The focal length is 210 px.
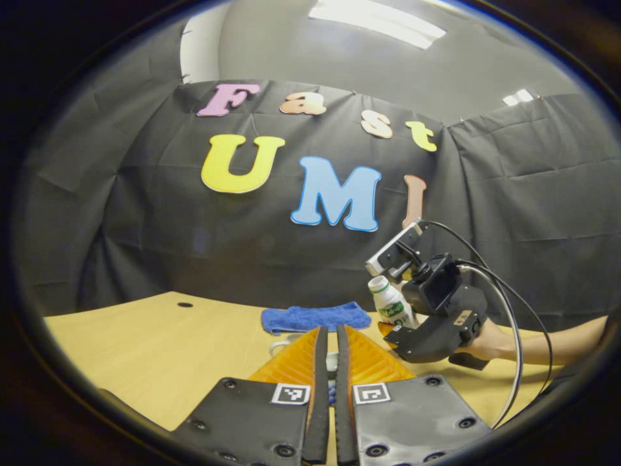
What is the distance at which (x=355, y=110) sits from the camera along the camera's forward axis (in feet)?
3.319

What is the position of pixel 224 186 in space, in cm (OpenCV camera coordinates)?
(-37.0, -22.1, 81.7)

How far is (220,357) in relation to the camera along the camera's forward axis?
13.41 inches

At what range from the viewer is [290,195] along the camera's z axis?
2.823 ft

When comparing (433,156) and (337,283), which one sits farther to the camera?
(433,156)

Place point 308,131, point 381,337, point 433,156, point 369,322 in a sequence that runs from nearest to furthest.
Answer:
point 381,337, point 369,322, point 308,131, point 433,156

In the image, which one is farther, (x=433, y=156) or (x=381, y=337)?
(x=433, y=156)

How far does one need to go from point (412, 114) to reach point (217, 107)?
4.073ft

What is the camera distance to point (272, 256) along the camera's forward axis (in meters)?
0.827

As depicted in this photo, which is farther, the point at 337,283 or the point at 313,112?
the point at 313,112

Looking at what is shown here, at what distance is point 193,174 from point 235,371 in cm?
85.9

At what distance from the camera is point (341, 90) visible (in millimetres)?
1050

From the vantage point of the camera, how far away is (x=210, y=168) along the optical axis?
81.2 centimetres

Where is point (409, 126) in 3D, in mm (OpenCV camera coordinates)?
(597, -773, 1049)

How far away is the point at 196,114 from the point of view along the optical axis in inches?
32.62

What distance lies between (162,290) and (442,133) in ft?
6.454

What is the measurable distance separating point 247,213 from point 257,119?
56.7 centimetres

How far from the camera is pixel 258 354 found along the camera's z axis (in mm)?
392

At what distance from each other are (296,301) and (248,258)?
11.13 inches

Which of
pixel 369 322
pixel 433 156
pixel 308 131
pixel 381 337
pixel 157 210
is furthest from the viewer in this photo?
pixel 433 156

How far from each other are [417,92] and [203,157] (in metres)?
1.673

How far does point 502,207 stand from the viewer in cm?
70.8

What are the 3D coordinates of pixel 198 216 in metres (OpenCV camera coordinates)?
(-0.475, -0.080, 0.788)
